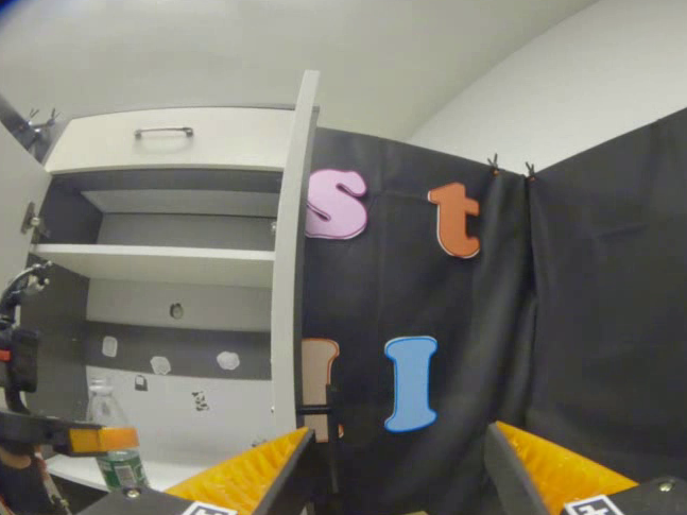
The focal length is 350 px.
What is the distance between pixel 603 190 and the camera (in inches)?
33.33

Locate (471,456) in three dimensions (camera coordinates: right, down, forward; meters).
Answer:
(0.367, 0.676, 0.808)

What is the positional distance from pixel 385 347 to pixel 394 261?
268 mm

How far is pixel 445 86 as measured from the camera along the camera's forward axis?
6.760 ft

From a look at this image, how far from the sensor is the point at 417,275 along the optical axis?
942mm

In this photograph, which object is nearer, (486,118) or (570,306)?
(570,306)

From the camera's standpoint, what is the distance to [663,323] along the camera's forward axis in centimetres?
56.9

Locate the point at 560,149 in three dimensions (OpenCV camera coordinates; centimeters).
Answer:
(88.3, -55.1, 116.5)

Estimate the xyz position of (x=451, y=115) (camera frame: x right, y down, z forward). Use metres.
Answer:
(0.703, -1.140, 2.097)

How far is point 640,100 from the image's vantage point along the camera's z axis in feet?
2.596

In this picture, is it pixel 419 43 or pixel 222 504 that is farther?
pixel 419 43

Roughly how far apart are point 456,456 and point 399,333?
0.466 metres

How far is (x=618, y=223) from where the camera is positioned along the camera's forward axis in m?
0.774

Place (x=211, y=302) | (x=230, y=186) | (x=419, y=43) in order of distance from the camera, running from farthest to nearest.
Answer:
(x=419, y=43) > (x=211, y=302) > (x=230, y=186)

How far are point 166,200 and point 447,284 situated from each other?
2.594 ft

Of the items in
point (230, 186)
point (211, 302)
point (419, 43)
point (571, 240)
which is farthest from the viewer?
point (419, 43)

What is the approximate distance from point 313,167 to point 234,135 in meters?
0.452

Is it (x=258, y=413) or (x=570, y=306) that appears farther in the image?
(x=570, y=306)

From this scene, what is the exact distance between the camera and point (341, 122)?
2580mm

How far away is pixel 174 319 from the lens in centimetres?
69.5

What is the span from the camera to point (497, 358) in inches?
35.49

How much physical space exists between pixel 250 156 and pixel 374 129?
2.417m

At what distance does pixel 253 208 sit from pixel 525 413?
1.040 meters
